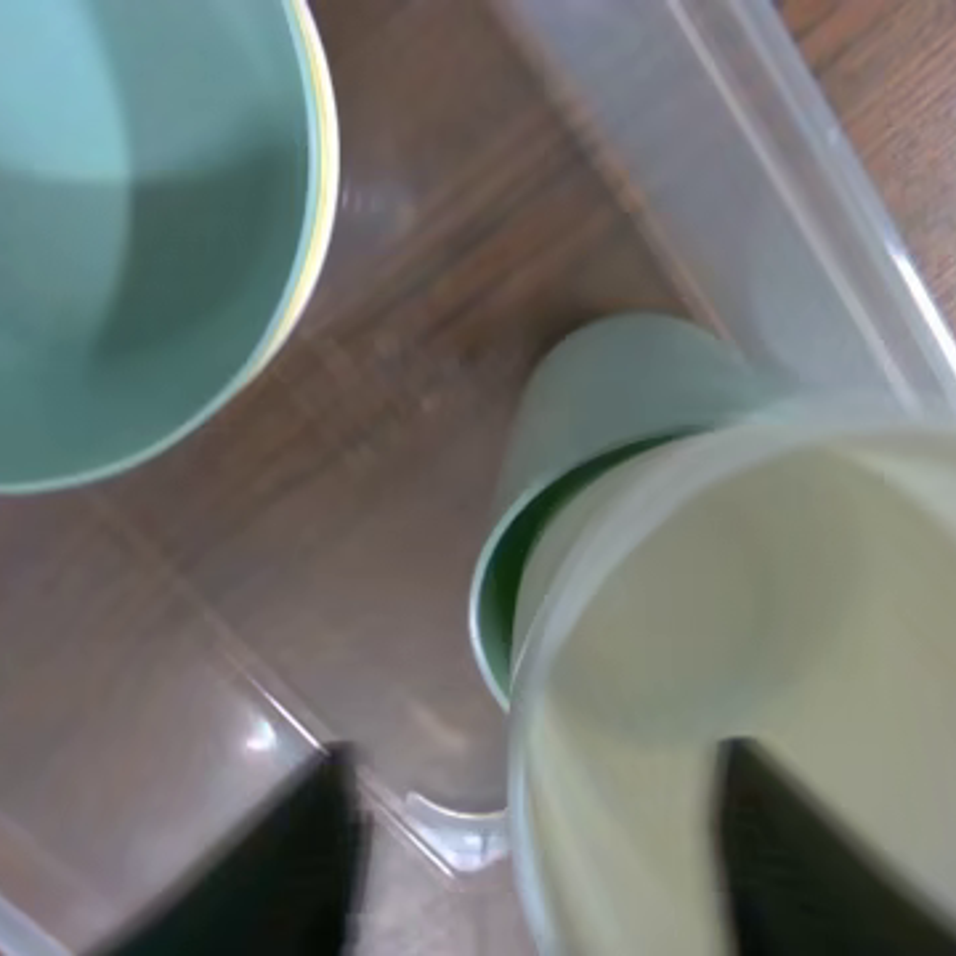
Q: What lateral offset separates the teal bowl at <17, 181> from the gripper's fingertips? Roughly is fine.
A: Left 11 cm
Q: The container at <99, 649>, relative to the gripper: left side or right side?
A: Left
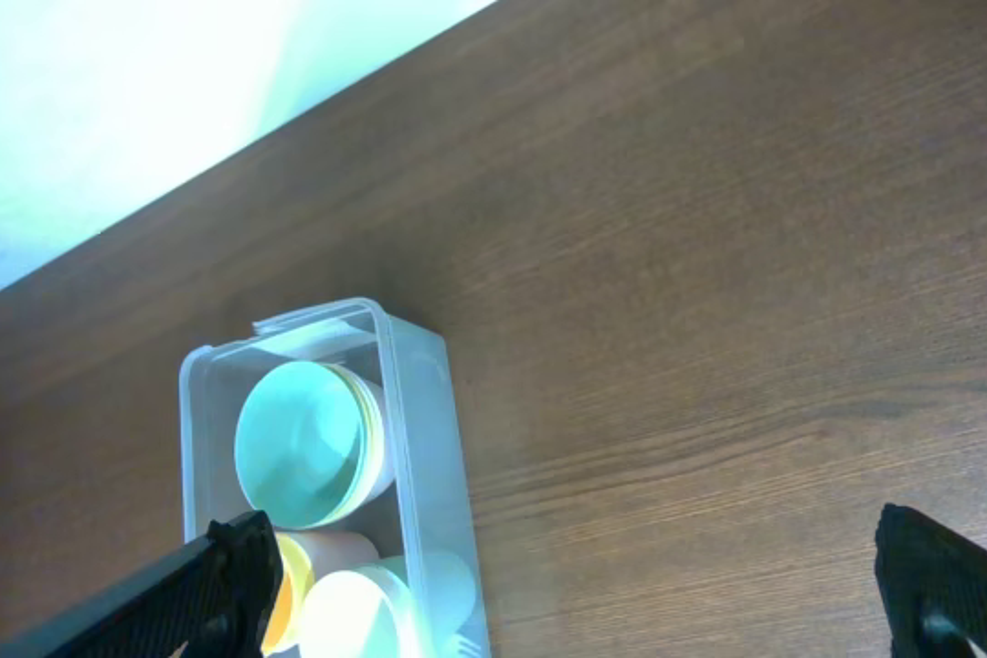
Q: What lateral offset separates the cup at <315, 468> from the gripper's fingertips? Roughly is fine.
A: Left 20 cm
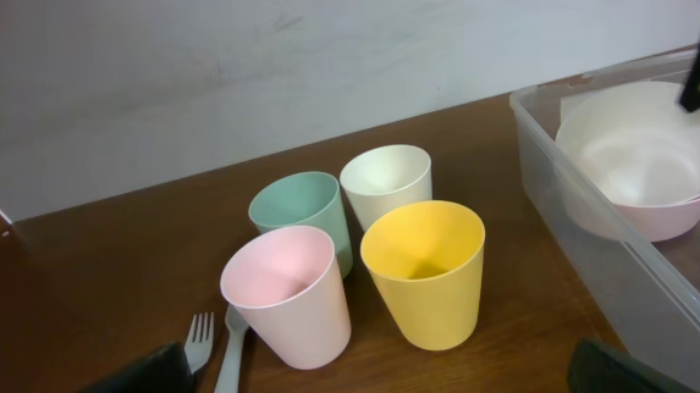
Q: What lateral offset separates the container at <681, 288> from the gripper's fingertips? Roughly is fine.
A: Right 13 cm
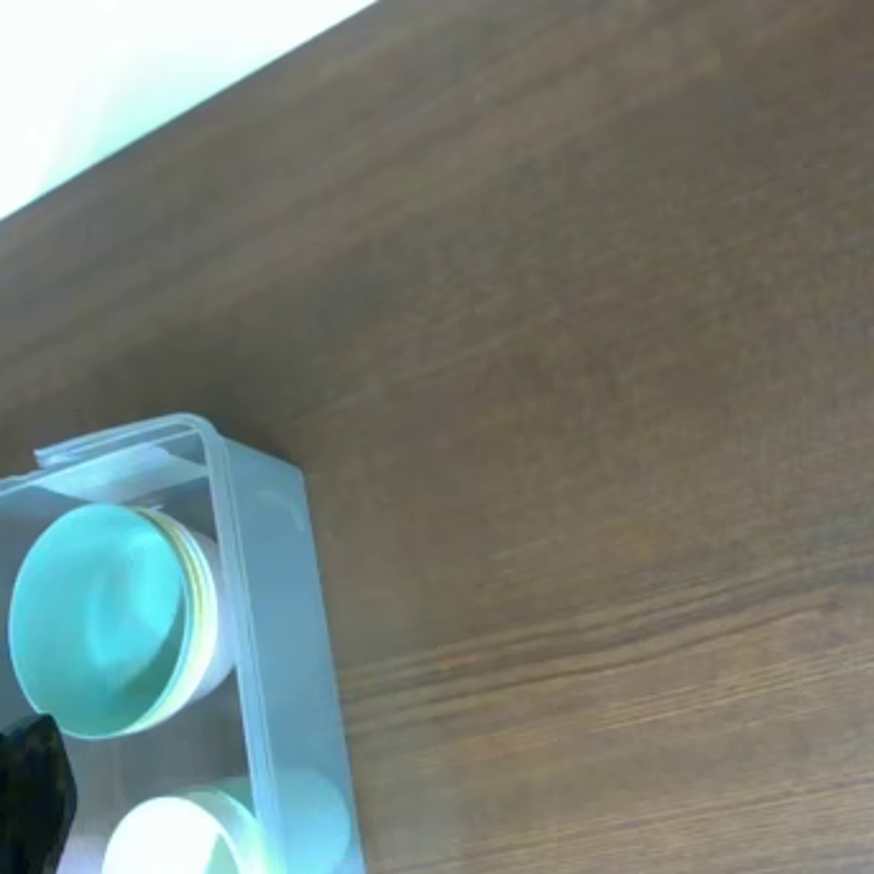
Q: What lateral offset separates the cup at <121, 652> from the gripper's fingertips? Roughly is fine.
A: Left 20 cm
